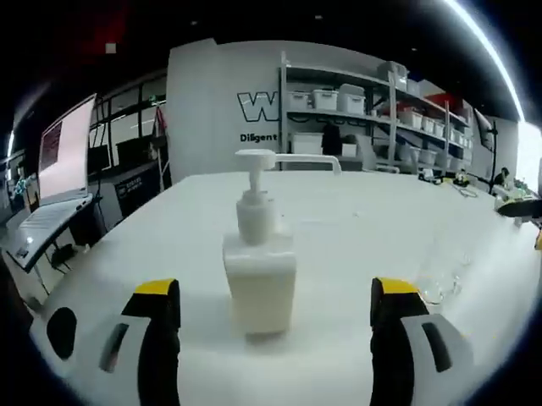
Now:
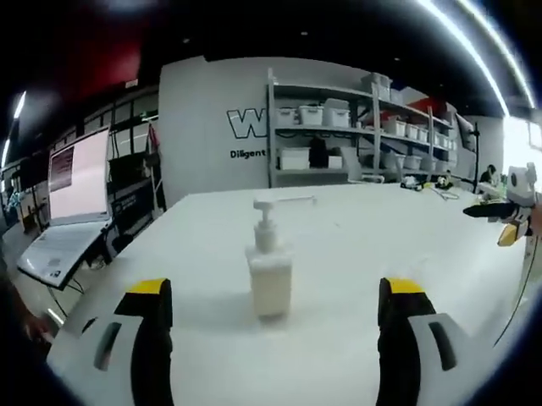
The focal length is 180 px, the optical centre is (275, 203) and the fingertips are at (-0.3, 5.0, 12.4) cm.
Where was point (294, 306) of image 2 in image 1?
[296, 321]
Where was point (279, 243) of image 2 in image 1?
[276, 229]
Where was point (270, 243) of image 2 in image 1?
[262, 228]
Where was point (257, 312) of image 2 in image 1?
[244, 329]
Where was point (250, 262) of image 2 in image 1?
[227, 259]
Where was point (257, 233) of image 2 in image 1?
[240, 211]
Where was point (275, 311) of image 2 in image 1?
[271, 330]
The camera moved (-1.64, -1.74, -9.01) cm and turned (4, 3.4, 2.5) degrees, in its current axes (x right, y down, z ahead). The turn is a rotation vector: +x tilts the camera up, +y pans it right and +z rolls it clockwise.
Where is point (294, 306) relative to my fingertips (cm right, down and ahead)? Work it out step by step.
In image 1: (296, 321)
Lens distortion: significant, but it mostly cancels in the depth
Corrected for the turn = (296, 321) rotated by (-4, -3.4, -2.5) degrees = (292, 338)
Shift in y = 338 - 306 = 32 px
Pixels from centre = 338 - 203 = 135 px
Depth = (focal length * move down - pixels from centre * move ahead) / shift = (180 * (-1.74) - 135 * (-9.01)) / 32 = (-313.2 - (-1216.35)) / 32 = 903.15 / 32 = 28.2 cm
Right of the camera ~ 3.3 cm
Down from the camera ~ 18.3 cm
From the fingertips = (right, down, depth) - fingertips = (3.3, 18.3, 28.2) - (-0.3, 5.0, 12.4) = (3.6, 13.3, 15.8) cm
Between the fingers? no
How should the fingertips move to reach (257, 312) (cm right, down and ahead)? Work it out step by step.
In image 1: (244, 329)
Lens distortion: too large to triangulate
Depth by eye ~ 24.4 cm
Right of the camera ~ -2.8 cm
Down from the camera ~ 17.1 cm
From the fingertips = (right, down, depth) - fingertips = (-2.8, 17.1, 24.4) - (-0.3, 5.0, 12.4) = (-2.5, 12.1, 12.0) cm
Between the fingers? no
